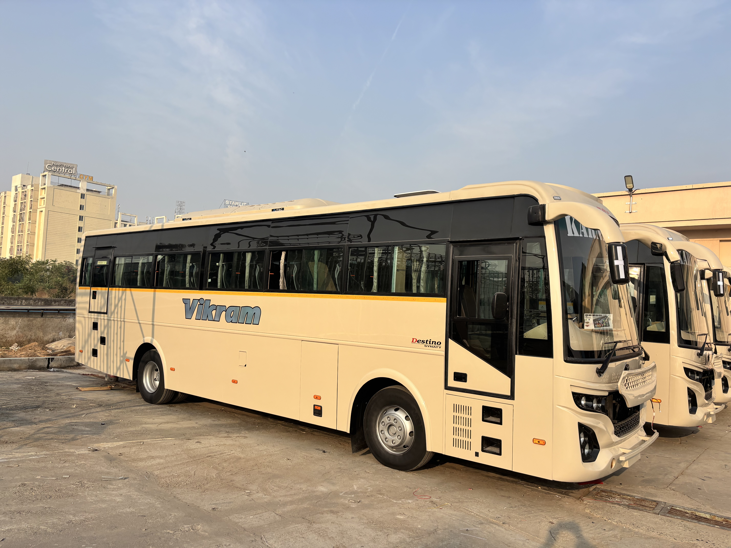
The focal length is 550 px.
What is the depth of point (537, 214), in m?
5.478
